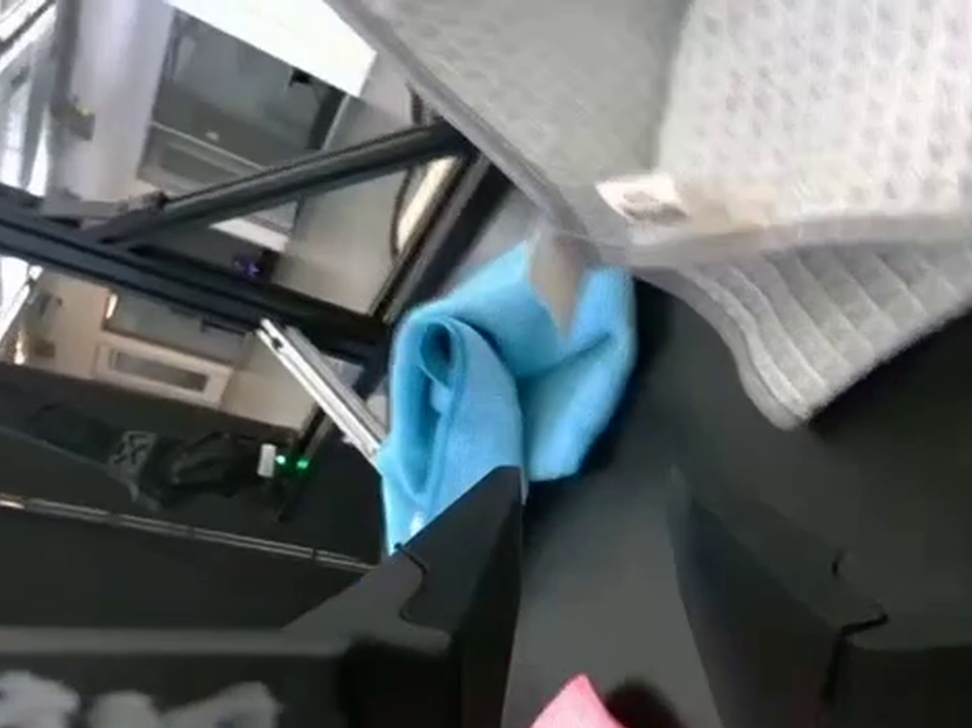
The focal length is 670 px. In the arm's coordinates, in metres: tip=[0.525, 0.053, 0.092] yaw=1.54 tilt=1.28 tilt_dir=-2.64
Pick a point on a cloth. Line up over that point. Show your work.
Cloth: at (506, 384)
Spot straight below the gripper: (938, 586)
Offset right in the picture ~ -0.128 m
Offset up in the picture ~ 0.116 m
Picture right, in the arm's axes = (cos(yaw), sin(yaw)) = (cos(1.54), sin(1.54)) = (0.031, 1.000)
Picture up, in the arm's axes = (-sin(yaw), cos(yaw)) = (-1.000, 0.031)
Move = offset right * picture right + offset up * picture up = -0.128 * (0.031, 1.000) + 0.116 * (-1.000, 0.031) = (-0.120, -0.124) m
Goal = tip + move = (0.525, 0.053) + (-0.120, -0.124) = (0.405, -0.071) m
Distance to move = sqrt((-0.120)**2 + (-0.124)**2) = 0.173 m
Lined up to begin with (within 0.02 m)? 0.173 >= 0.02, so no
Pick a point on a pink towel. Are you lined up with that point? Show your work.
Pink towel: at (583, 716)
Spot straight below the gripper: (938, 586)
Offset right in the picture ~ -0.111 m
Offset up in the picture ~ -0.013 m
Picture right, in the arm's axes = (cos(yaw), sin(yaw)) = (cos(1.54), sin(1.54)) = (0.031, 1.000)
Picture up, in the arm's axes = (-sin(yaw), cos(yaw)) = (-1.000, 0.031)
Move = offset right * picture right + offset up * picture up = -0.111 * (0.031, 1.000) + (-0.013) * (-1.000, 0.031) = (0.010, -0.111) m
Goal = tip + move = (0.525, 0.053) + (0.010, -0.111) = (0.535, -0.058) m
Distance to move = sqrt(0.010**2 + (-0.111)**2) = 0.111 m
Lined up (within 0.02 m)? 0.111 >= 0.02, so no
